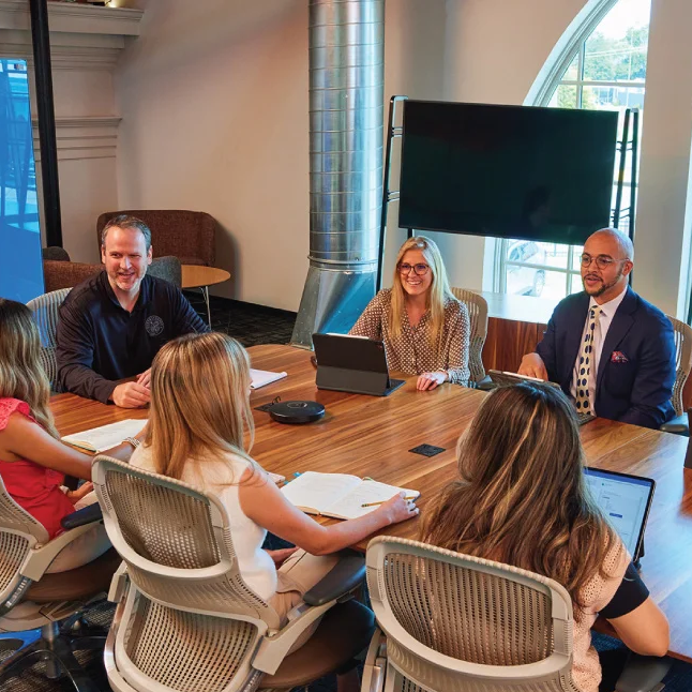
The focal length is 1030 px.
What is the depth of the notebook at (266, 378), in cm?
394.4
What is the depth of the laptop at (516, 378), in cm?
343.8
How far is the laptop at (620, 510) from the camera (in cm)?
252.7
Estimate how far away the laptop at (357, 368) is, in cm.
386.9
